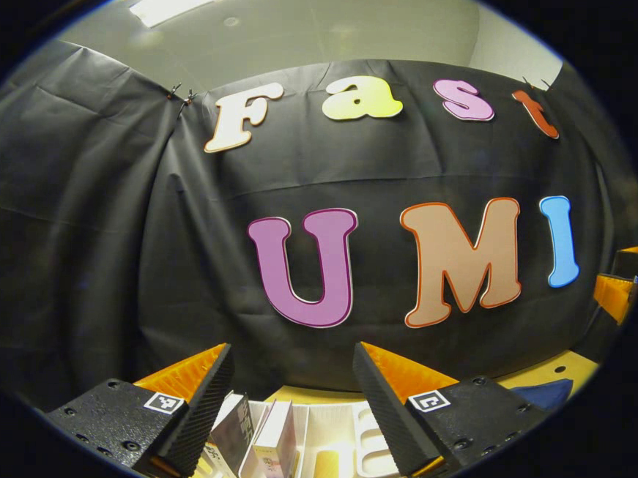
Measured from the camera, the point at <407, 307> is 0.469 m away.
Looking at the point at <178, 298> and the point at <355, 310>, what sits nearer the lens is the point at <355, 310>.
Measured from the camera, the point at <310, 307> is 0.534 m away.
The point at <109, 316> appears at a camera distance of 0.419 m.
